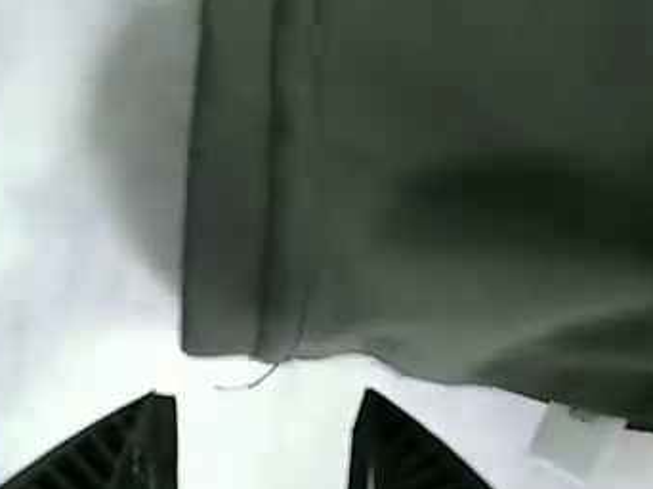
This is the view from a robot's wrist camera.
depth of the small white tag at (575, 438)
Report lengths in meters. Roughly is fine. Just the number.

0.21

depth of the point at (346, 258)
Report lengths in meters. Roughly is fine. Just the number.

0.18

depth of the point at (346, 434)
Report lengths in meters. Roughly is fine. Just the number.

0.20

